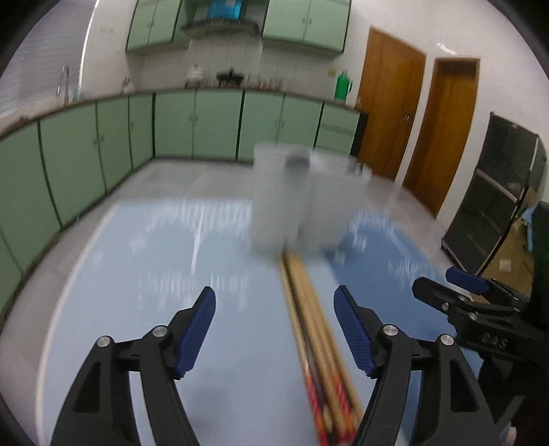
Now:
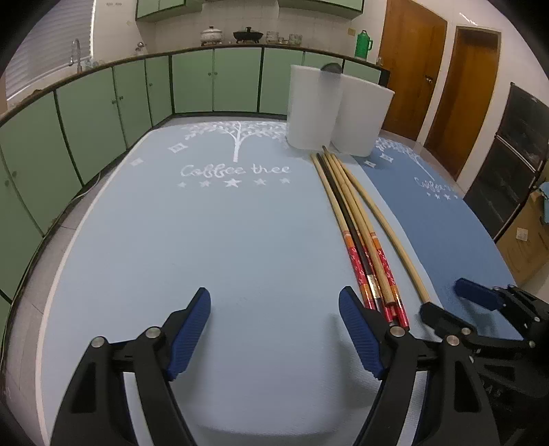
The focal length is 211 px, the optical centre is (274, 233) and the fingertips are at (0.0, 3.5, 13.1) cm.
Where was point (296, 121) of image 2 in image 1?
[259, 220]
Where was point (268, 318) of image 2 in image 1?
out of view
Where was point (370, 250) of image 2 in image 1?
[327, 386]
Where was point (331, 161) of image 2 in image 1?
[296, 268]
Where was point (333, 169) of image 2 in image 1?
[298, 280]
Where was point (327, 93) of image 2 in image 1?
[293, 188]
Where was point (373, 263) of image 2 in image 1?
[329, 398]
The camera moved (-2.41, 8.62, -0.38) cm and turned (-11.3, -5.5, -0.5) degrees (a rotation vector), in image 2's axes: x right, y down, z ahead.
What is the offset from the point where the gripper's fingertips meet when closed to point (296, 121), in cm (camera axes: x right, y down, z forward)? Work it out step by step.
Match in image 1: (259, 220)
Lens distortion: too large to triangulate
Depth ≈ 26.4 cm
Right of the camera ≈ 3.2 cm
Down from the camera ≈ -15.5 cm
From the fingertips = (right, down, depth) - fingertips = (3.2, -15.5, 26.4) - (0.0, 3.5, 13.1) = (3.2, -19.0, 13.3) cm
Would the fingertips close on that exact spot? no
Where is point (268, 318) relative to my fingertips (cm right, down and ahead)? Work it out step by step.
Match in image 1: out of view, so can't triangulate
Depth ≈ 12.8 cm
Right of the camera ≈ -0.4 cm
Down from the camera ≈ 5.5 cm
From the fingertips = (right, down, depth) - fingertips = (-0.4, 5.5, 12.8) - (0.0, 3.5, 13.1) = (-0.4, 2.0, -0.3) cm
Would the fingertips close on that exact spot? no
